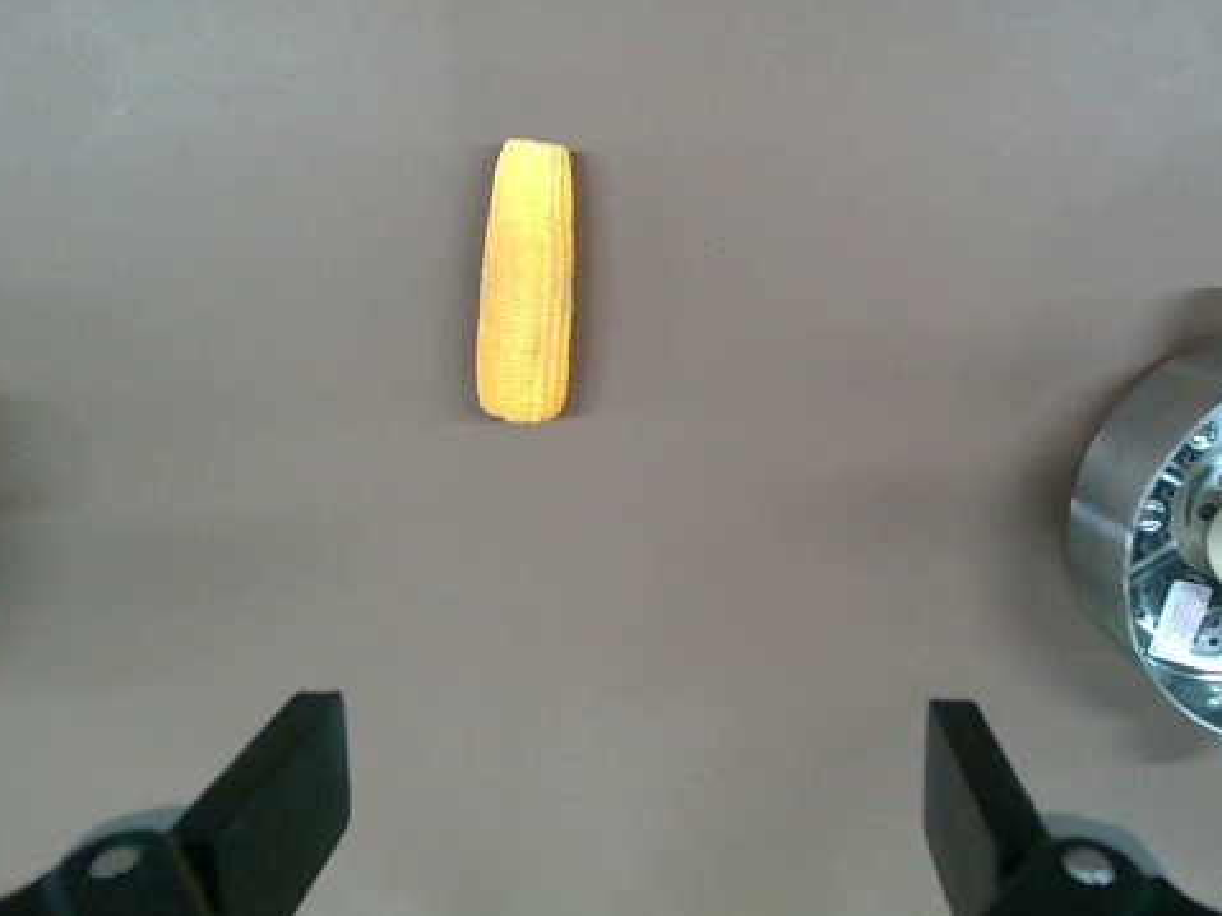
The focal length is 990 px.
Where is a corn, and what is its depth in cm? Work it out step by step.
Position in the image: (526, 302)
Opposite edges: (518, 422), (536, 142)
Apparent span = √((536 - 518)² + (422 - 142)²) = 281 px
Real span ≈ 15.1 cm
Depth = focal length · real span / apparent span = 990 · 15.1 / 281 = 53.2 cm
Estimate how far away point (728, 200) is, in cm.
56.5
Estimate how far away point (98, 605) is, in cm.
58.6
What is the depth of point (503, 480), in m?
0.589
